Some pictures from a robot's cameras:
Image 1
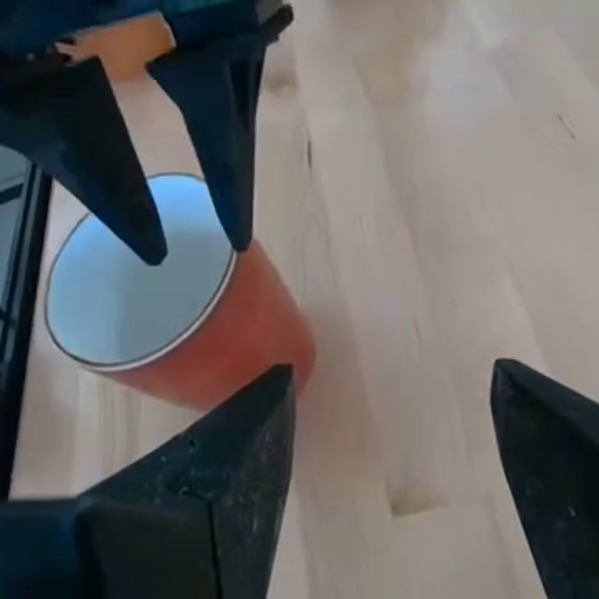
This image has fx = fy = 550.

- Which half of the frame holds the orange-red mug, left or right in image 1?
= left
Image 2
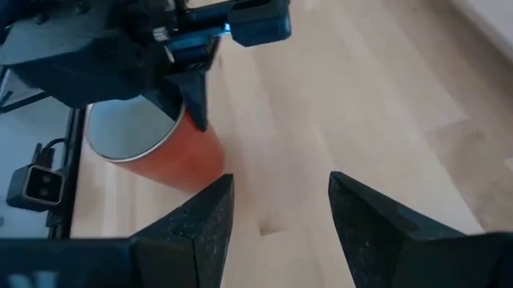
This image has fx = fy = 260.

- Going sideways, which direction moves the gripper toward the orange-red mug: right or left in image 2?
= left
